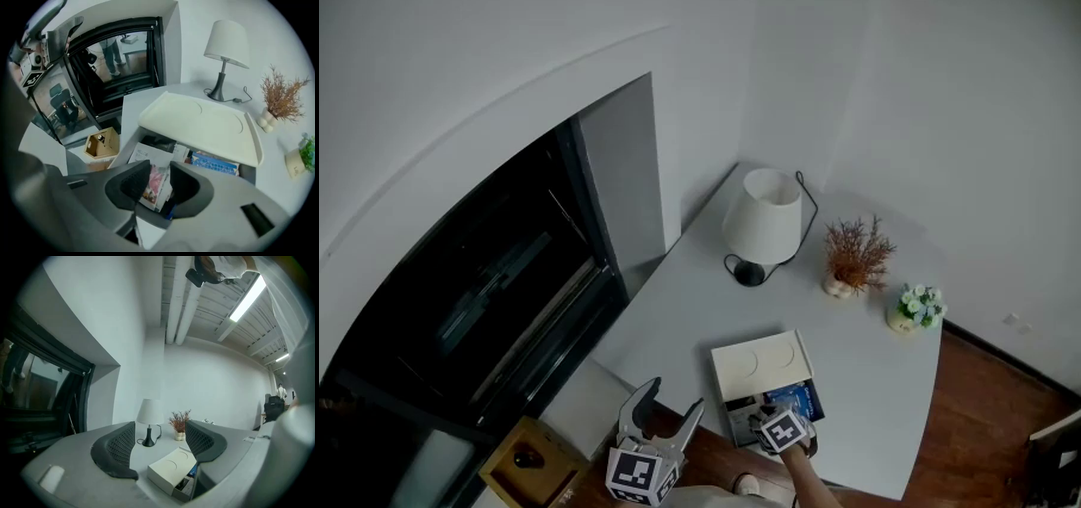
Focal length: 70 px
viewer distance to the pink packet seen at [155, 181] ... 9.8 cm
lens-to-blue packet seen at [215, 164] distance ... 9.7 cm
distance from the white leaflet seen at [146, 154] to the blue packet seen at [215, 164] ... 12.0 cm
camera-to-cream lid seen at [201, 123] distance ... 12.3 cm
